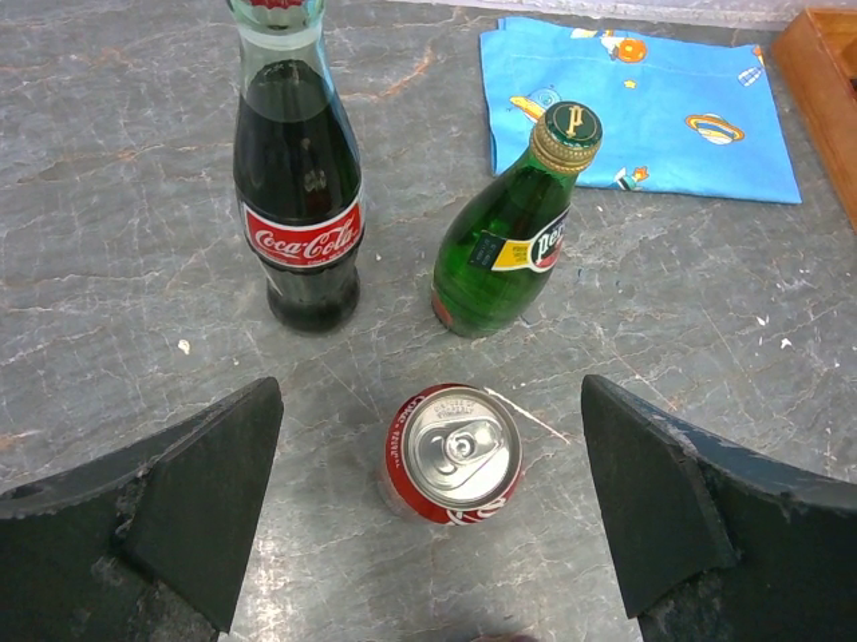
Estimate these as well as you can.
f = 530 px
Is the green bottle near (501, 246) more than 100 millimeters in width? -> no
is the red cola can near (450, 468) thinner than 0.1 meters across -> yes
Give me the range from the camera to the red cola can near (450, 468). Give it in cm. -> 22.6 centimeters
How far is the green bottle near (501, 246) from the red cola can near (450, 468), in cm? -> 11.3 centimeters
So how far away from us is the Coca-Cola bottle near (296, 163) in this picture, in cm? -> 19.5 centimeters
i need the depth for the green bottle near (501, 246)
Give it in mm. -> 267 millimeters
